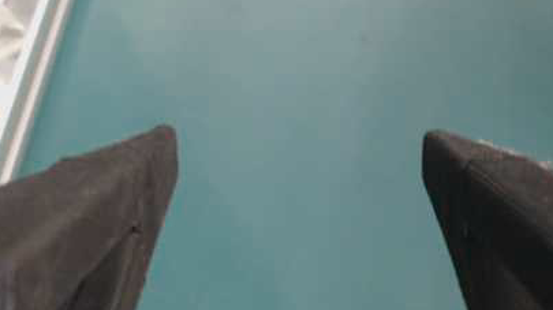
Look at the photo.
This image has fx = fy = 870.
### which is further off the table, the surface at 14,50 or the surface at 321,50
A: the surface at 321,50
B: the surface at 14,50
B

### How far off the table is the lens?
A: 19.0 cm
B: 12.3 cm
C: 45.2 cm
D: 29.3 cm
D

